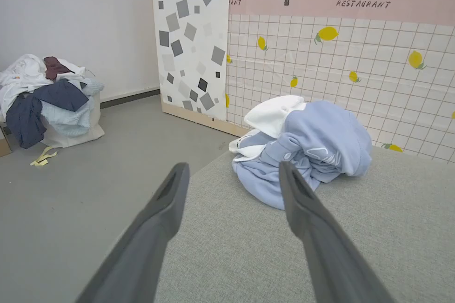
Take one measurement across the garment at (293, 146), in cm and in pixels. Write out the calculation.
Physical span ≈ 20.6 cm
Edges: (235, 172), (357, 119)
Span in the image = √((357 - 235)² + (172 - 119)²) = 133 px
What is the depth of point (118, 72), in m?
1.637
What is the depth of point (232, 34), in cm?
107.5
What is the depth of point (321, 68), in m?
0.918
